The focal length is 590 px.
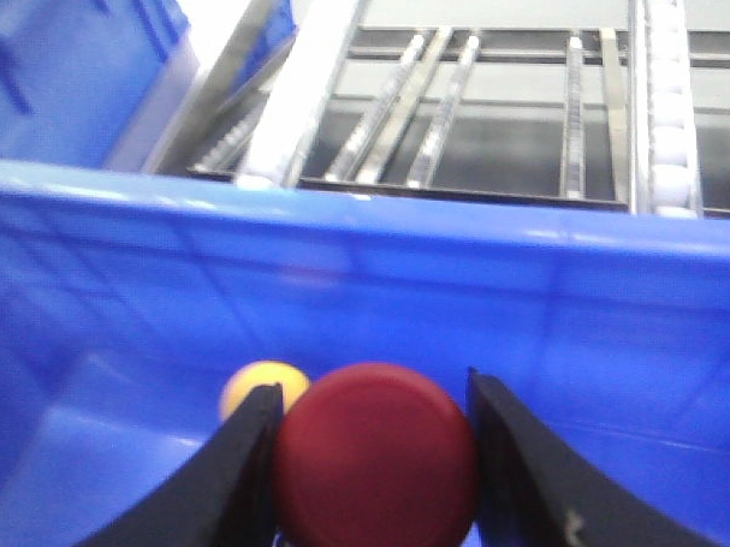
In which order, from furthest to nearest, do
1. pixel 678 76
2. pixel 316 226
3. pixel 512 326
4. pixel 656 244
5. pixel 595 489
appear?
pixel 678 76 → pixel 512 326 → pixel 316 226 → pixel 656 244 → pixel 595 489

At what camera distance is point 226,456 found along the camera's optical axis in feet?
0.283

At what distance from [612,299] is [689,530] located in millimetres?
144

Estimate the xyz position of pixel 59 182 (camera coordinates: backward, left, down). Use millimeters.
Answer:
(-234, 120, -36)

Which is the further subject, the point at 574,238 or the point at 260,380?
the point at 260,380

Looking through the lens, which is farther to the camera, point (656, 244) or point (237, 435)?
point (656, 244)

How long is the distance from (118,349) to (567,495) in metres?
0.335

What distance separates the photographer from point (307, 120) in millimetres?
391

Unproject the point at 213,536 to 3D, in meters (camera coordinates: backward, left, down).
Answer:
(-0.069, 0.017, 0.030)

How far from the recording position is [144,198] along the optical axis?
22.2 cm

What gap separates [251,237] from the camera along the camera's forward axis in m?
0.220

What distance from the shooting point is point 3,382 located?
1.049ft

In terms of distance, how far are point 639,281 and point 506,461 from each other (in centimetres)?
12.3

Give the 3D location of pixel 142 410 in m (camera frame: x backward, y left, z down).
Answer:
(-0.347, 0.129, 0.079)

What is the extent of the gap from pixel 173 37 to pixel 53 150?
0.623 ft

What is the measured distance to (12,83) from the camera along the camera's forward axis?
1.210 ft

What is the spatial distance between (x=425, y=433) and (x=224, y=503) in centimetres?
3.4

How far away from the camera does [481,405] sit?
0.334ft

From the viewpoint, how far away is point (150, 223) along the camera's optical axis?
0.229 metres

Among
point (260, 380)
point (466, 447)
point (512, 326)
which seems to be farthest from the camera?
point (260, 380)

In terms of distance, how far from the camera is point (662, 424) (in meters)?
0.276

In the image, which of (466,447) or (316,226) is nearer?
(466,447)

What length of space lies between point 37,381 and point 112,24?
0.924ft
